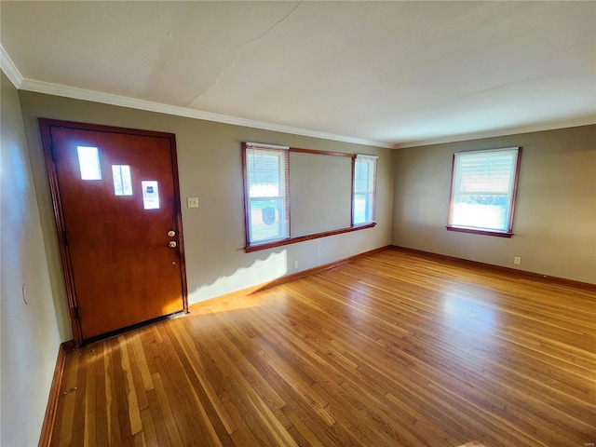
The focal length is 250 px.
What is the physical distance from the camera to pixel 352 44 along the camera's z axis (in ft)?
4.86

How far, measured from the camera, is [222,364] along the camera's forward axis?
6.86 ft

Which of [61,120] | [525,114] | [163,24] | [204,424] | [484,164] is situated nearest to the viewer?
[163,24]

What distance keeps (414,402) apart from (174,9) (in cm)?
269

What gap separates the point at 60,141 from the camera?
2.11 metres

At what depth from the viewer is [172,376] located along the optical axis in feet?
6.45

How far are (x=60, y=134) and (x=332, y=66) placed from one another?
7.59ft

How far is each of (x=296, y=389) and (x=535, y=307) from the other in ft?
10.00

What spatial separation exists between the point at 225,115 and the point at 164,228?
147cm

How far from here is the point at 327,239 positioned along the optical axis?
4.38 metres

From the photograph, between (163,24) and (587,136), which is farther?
(587,136)

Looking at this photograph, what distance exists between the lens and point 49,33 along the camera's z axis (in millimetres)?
1352

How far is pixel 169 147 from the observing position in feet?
8.62

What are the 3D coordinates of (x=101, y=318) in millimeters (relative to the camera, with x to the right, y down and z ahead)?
(-1920, 935, 2430)

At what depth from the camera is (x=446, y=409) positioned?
5.40ft

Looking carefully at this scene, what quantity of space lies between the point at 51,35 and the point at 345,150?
3.81 m

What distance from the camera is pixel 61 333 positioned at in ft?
7.43

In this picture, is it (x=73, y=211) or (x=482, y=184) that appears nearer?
(x=73, y=211)

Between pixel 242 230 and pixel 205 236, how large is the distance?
0.49m

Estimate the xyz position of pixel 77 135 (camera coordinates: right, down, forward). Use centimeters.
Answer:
(-192, -77, 217)

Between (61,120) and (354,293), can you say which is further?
(354,293)

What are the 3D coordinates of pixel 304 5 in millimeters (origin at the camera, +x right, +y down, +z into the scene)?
(33, -1018, 1156)

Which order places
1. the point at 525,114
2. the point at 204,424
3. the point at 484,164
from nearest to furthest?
the point at 204,424
the point at 525,114
the point at 484,164
